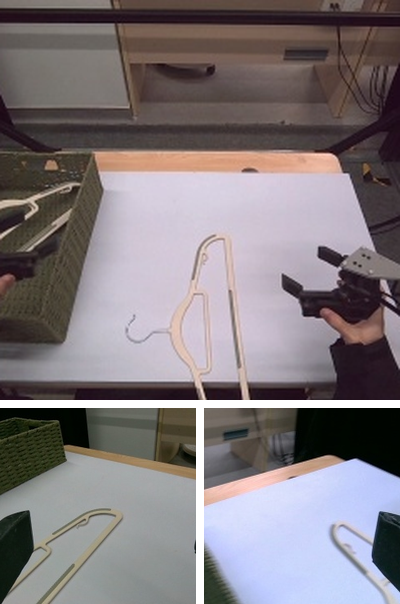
Of the surface at (219,520) and the surface at (244,566), the one with the larger depth is the surface at (219,520).
From where the picture was taken, the surface at (345,523) is about 47.4 cm away.
The estimated distance from the surface at (219,520) to the surface at (244,566) is 12.5 cm.
The straight-line distance between the surface at (303,595) and the surface at (329,544) is 12.2 cm.
From the lens, the surface at (303,595) is about 32.0 cm away.
The picture puts the surface at (228,449) at a depth of 218.4 cm.
The picture puts the surface at (329,544) at a depth of 41.7 cm.
Measured from the camera, the surface at (299,599) is 31.3 cm away.
